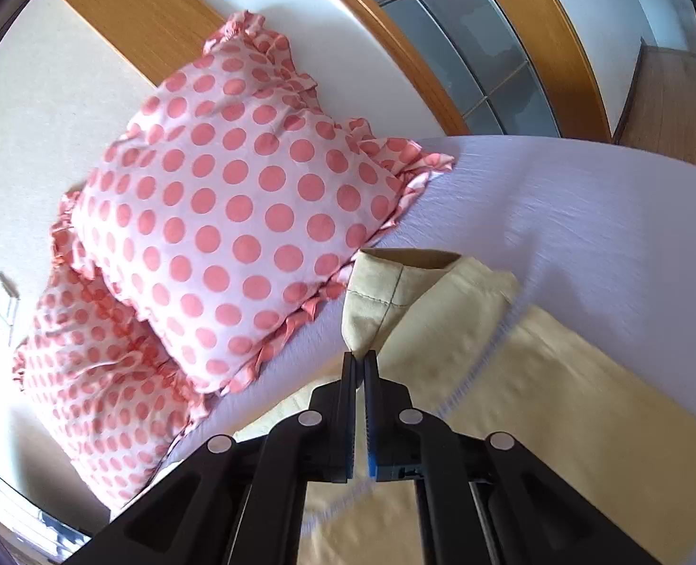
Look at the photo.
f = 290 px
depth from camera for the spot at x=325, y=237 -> Roughly 0.28 metres.
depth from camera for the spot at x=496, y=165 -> Roughly 0.24 metres.
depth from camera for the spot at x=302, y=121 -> Roughly 0.28 metres.
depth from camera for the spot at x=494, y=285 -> Roughly 0.15 metres.
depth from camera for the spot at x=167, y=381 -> Roughly 0.37 metres.
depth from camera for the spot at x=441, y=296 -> Roughly 0.15 metres.
